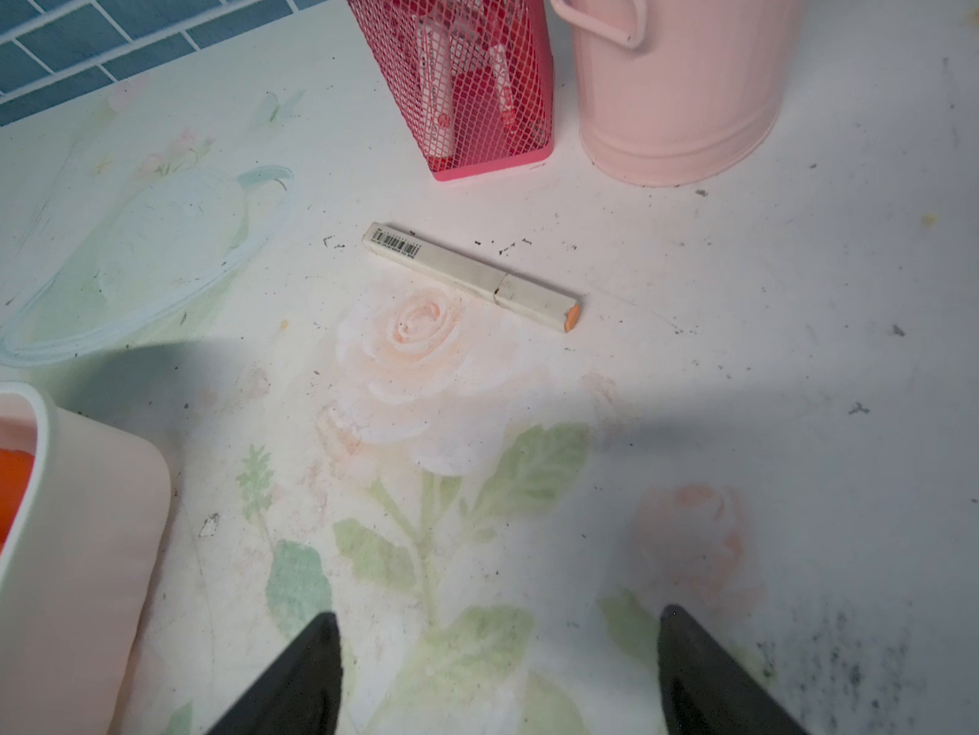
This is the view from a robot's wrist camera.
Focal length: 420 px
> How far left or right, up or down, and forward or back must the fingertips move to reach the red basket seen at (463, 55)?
left 1.3 centimeters, up 12.8 centimeters and forward 16.7 centimeters
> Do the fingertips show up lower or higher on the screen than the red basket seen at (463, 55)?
lower
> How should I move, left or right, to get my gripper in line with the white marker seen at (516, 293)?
right
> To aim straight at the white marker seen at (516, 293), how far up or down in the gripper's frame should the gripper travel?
up 3.6 centimeters
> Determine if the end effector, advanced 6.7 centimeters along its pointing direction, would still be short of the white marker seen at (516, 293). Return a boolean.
true
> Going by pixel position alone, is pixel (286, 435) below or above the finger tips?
above
